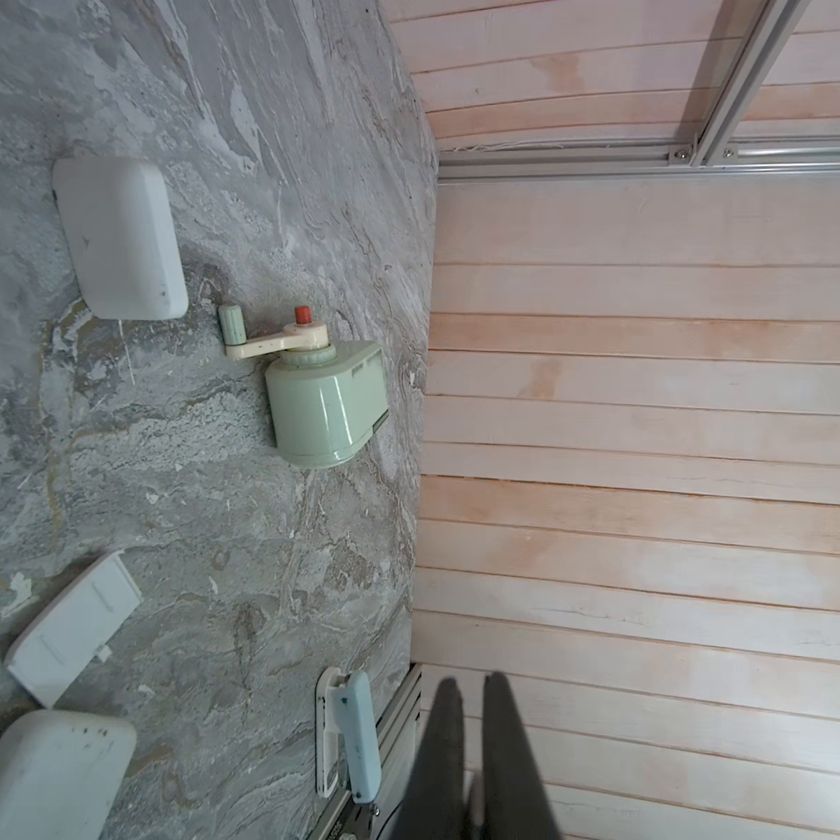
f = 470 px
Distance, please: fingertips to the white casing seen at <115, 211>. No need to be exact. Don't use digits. one hundred ninety-four millimetres
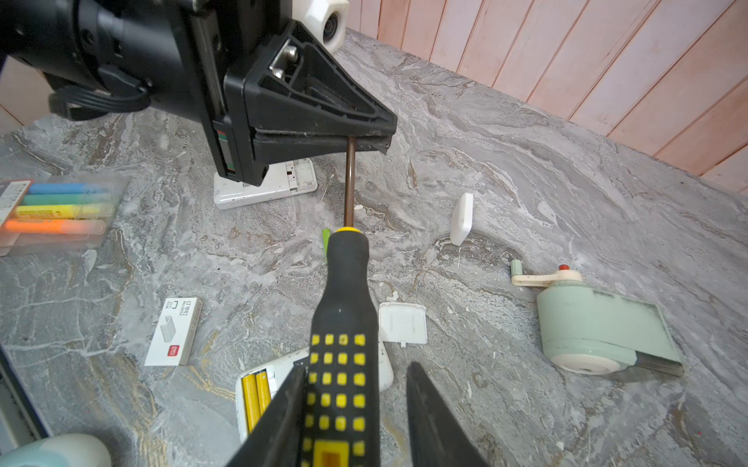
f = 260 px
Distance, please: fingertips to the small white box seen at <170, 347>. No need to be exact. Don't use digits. two hundred twenty-three millimetres
